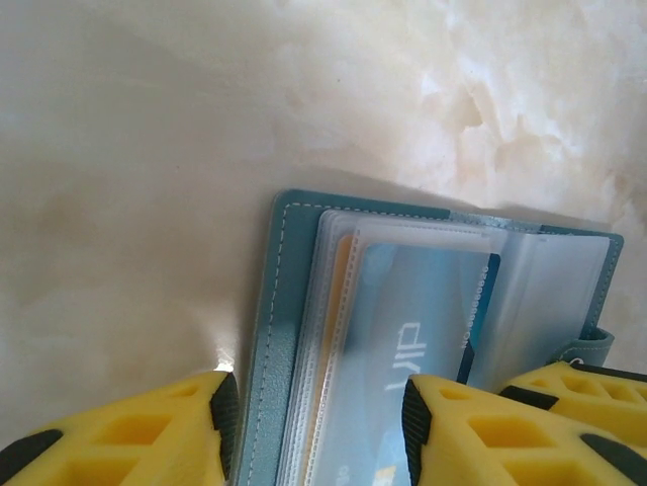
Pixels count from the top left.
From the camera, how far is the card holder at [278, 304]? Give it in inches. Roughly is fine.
4 inches.
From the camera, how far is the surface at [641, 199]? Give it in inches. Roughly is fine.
7 inches.
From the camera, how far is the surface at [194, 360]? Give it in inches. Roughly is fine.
4 inches.
